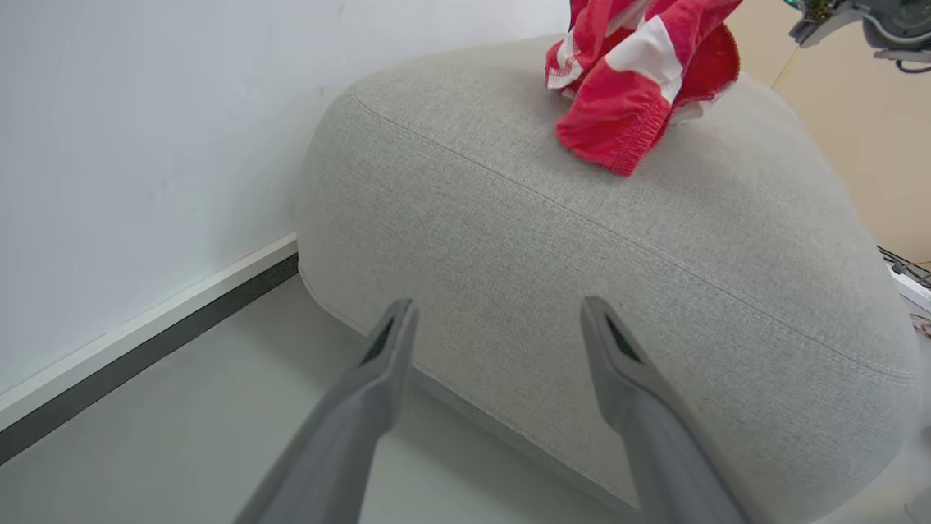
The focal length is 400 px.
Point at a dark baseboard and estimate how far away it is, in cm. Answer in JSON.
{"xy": [128, 360], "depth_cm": 40.2}
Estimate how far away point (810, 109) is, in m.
1.23
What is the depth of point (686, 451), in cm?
6.3
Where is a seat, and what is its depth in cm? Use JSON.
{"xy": [620, 292], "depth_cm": 28.0}
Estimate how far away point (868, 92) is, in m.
1.14
